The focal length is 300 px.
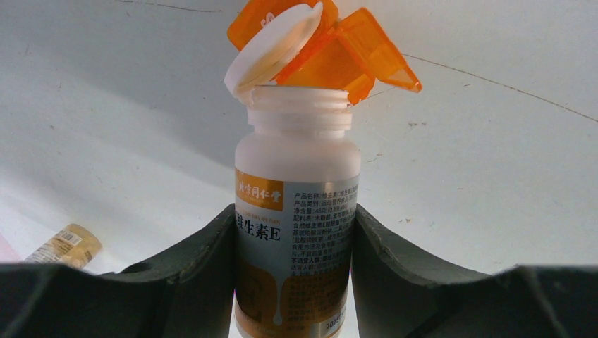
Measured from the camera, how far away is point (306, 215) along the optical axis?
10.3cm

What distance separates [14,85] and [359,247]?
29.9cm

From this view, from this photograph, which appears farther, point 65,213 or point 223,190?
point 65,213

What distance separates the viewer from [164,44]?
0.551 feet

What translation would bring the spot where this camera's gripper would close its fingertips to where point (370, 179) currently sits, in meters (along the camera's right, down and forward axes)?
(0.042, -0.013, 0.029)

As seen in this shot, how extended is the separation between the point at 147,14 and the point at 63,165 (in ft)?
0.712

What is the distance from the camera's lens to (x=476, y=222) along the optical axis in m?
0.171

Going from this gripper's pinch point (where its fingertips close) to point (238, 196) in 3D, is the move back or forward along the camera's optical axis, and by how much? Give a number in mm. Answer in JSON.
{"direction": "back", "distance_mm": 37}

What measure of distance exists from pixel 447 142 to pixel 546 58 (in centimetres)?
5.0

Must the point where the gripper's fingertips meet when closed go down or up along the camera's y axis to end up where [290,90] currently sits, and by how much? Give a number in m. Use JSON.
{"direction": "up", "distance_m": 0.045}

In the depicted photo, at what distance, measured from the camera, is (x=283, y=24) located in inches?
3.60

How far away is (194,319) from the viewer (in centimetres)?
6.8

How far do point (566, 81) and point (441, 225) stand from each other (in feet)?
0.315

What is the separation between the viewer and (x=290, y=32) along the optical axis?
9.3 centimetres

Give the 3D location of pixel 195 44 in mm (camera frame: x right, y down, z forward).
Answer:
(-57, -67, 162)

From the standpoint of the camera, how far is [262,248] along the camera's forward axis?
107 mm

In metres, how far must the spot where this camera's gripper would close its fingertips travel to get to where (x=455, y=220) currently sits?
0.096

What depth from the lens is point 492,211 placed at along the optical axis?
0.163m

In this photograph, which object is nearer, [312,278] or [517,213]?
[312,278]

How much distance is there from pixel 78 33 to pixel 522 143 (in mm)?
252

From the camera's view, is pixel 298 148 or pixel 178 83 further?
pixel 178 83

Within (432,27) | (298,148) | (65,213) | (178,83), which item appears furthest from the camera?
(65,213)

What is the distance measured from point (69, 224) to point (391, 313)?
44.6 cm

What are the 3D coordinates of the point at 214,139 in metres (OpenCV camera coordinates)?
(-0.058, -0.020, 0.200)

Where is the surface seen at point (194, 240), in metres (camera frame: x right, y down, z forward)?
(-0.033, 0.022, 0.094)

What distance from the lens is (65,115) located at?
0.241m

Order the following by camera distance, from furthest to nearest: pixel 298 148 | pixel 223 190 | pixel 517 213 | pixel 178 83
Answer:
pixel 223 190 → pixel 178 83 → pixel 517 213 → pixel 298 148
